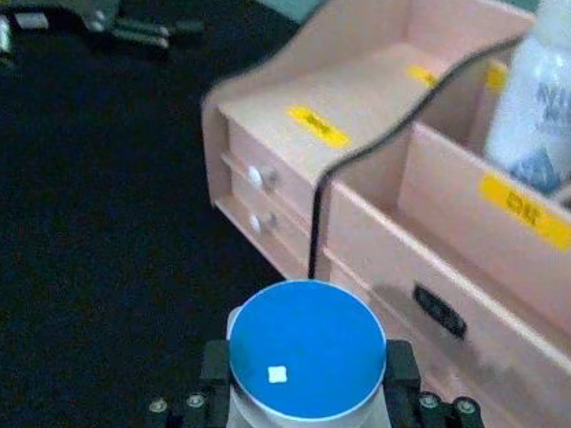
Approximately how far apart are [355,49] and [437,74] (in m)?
0.062

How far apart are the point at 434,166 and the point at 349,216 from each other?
5.7cm

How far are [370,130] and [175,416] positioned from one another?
0.746ft

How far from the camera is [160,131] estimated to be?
46.6 cm

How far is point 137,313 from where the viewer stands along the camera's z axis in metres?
0.323

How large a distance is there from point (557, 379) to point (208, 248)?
0.744ft

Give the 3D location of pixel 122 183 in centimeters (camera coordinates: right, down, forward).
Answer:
(-12.5, -2.3, 41.2)

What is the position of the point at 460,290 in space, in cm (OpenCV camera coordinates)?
(7.3, 3.2, 22.7)

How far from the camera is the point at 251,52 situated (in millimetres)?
590

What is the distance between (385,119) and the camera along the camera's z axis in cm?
33.4

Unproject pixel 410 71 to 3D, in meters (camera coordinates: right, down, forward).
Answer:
(0.089, -0.102, 0.383)

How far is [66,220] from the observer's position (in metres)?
0.380

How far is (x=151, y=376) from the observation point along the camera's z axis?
0.293 meters

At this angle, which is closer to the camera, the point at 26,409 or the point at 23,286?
the point at 26,409

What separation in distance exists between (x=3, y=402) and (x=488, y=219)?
266 millimetres

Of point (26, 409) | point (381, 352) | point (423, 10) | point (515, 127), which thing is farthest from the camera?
point (423, 10)

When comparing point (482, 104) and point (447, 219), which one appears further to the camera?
point (482, 104)

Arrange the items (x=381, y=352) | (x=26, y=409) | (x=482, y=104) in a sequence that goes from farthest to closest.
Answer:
1. (x=482, y=104)
2. (x=26, y=409)
3. (x=381, y=352)

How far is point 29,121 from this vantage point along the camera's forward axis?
0.472 meters

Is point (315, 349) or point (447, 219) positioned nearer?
point (315, 349)

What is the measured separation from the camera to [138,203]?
15.61 inches

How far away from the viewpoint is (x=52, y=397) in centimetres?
28.3

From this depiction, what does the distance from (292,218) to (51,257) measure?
164 mm
